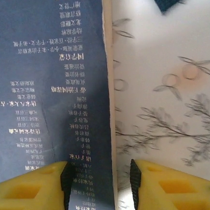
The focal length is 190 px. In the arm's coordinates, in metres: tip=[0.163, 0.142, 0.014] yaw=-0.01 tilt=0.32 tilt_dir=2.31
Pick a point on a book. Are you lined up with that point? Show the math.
Book: at (24, 78)
Going straight down, the gripper lands at: (100, 169)
Gap right in the picture ~ -0.031 m
Gap up in the picture ~ 0.046 m
Picture right, in the arm's axes = (cos(yaw), sin(yaw)) = (cos(-0.01), sin(-0.01)) = (1.000, -0.010)
Picture up, in the arm's axes = (-sin(yaw), cos(yaw)) = (0.010, 1.000)
Move = gap right * picture right + gap up * picture up = -0.031 * (1.000, -0.010) + 0.046 * (0.010, 1.000) = (-0.031, 0.046) m
Goal = tip + move = (0.163, 0.142) + (-0.031, 0.046) = (0.132, 0.188) m
Length of the move = sqrt((-0.031)**2 + 0.046**2) = 0.055 m
Lined up (within 0.02 m)? 0.055 >= 0.02, so no
